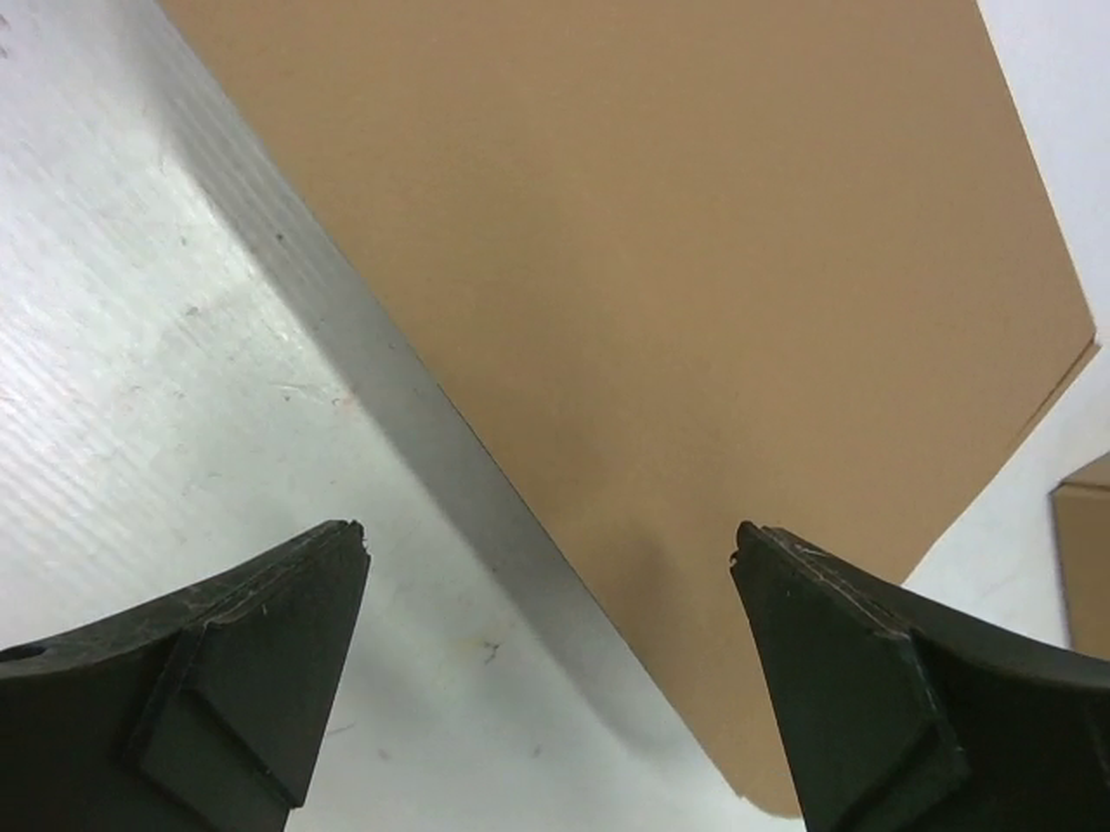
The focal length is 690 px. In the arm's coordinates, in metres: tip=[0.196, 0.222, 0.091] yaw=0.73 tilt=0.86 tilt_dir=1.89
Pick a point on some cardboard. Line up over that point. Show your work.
Cardboard: pixel (725, 264)
Spot straight below the gripper: (505, 482)
Error right in the picture ≈ 0.070 m
Error up in the picture ≈ 0.057 m
Picture right, in the arm's axes = (cos(yaw), sin(yaw)) = (cos(0.73), sin(0.73)) = (0.745, 0.667)
Picture up, in the arm's axes = (-sin(yaw), cos(yaw)) = (-0.667, 0.745)
Move = error right * picture right + error up * picture up = 0.070 * (0.745, 0.667) + 0.057 * (-0.667, 0.745) = (0.014, 0.089) m
Goal = tip + move = (0.196, 0.222) + (0.014, 0.089) = (0.210, 0.311) m
Length of the move = sqrt(0.014^2 + 0.089^2) = 0.090 m
Already lined up (within 0.02 m)? 0.090 >= 0.02, so no
